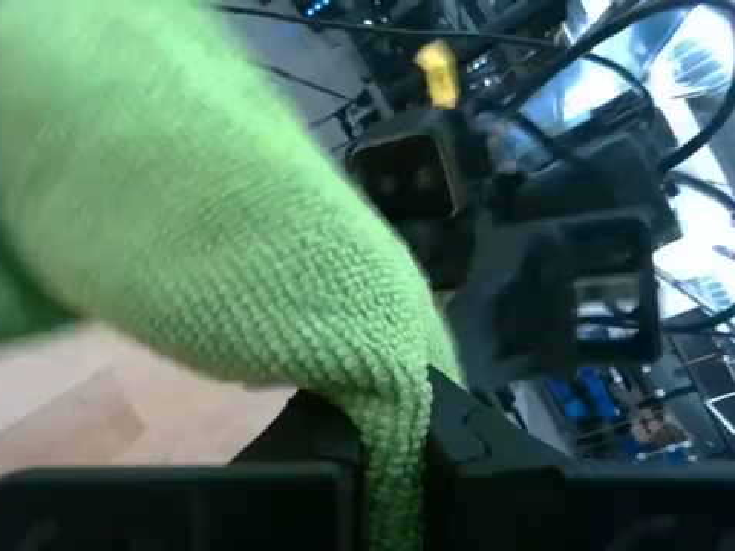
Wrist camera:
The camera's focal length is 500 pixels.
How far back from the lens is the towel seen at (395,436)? About 7.0 centimeters.
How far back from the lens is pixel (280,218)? About 8.0 centimeters.
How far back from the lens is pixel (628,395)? About 448.7 centimeters.
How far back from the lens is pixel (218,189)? About 8.1 centimeters.
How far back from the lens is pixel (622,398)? About 449.9 centimeters.
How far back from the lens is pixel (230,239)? About 7.9 centimeters.
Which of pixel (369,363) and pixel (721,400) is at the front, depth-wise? Pixel (369,363).
